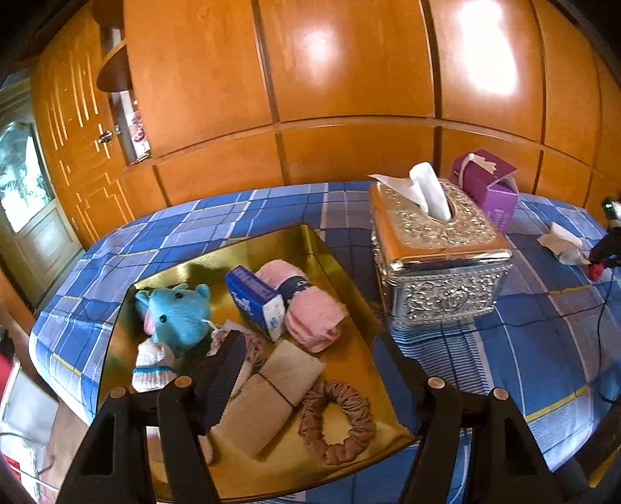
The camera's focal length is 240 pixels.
How far from the pink rolled towel at (311, 310) is the gold tray at (322, 248)? Answer in m.
Answer: About 0.087 m
How far does the camera sit from the gold tray at (322, 248)? Answer in m.
Answer: About 0.276 m
Who is nearer to the camera, the silver tissue box at (439, 256) or the blue plush elephant at (175, 314)?
Answer: The silver tissue box
hey which is further back, the spot at (169, 144) or the pink rolled towel at (311, 310)
Answer: The spot at (169, 144)
Find which of the brown scrunchie at (338, 423) and the purple box at (489, 186) lies farther from the camera.
Answer: The purple box
If I'm looking through this camera, how far away is the spot at (234, 402)? Answer in m.
Answer: About 0.155 m
The blue tissue pack at (256, 302): more than 0.4 m from the lens or not? True or false?
Answer: False
